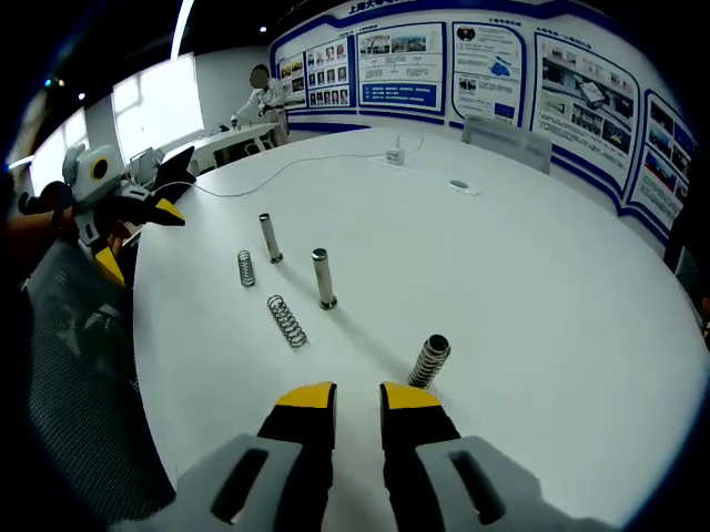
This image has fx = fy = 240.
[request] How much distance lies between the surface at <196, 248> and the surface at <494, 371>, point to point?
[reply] about 0.392 m
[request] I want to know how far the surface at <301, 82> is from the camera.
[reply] about 2.793 m
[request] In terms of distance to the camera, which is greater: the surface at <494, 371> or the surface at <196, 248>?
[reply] the surface at <196, 248>
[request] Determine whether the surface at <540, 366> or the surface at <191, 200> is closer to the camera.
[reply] the surface at <540, 366>
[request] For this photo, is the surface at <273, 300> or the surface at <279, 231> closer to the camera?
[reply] the surface at <273, 300>
